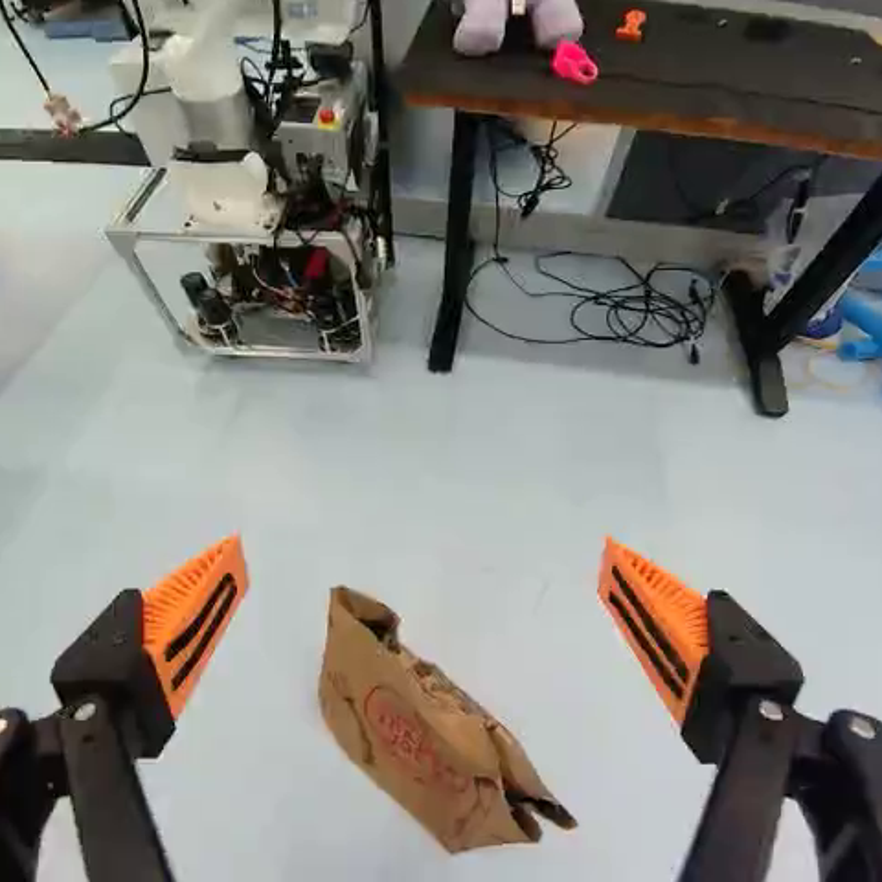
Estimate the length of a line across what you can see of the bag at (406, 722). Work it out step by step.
Physical size: about 32.3 cm
Endpoints: (326, 639), (523, 842)
Size in the image = sqrt((523 - 326)^2 + (842 - 639)^2) = 283 px
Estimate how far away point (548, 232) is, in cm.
135.4
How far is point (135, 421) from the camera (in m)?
1.072
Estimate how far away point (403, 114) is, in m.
1.176
